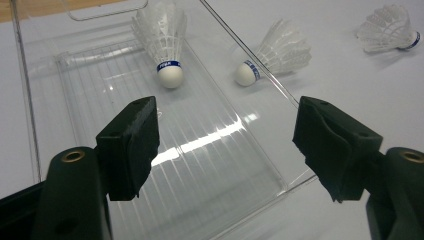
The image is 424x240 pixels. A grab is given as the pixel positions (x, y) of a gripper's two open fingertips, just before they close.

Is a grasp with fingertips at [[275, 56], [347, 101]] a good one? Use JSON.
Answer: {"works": false, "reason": "finger_hits_object"}

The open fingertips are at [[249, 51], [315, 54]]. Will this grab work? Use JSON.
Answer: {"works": false, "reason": "slips"}

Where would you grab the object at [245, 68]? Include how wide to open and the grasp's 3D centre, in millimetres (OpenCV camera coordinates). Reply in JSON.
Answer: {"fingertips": [[259, 37], [309, 70]], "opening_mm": 72, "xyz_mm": [83, -78, 250]}

